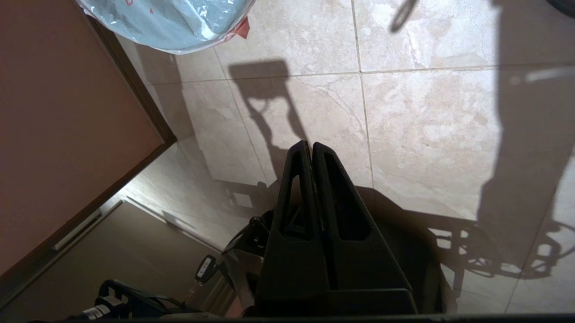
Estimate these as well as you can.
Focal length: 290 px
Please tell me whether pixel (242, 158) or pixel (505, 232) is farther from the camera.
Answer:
pixel (242, 158)
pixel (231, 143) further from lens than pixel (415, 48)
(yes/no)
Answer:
yes
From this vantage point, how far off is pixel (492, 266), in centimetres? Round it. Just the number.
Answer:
65
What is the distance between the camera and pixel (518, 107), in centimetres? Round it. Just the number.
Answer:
42
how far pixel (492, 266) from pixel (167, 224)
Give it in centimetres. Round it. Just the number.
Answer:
133
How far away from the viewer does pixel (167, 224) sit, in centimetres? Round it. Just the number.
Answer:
144
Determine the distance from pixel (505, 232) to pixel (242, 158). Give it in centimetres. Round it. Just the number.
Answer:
63
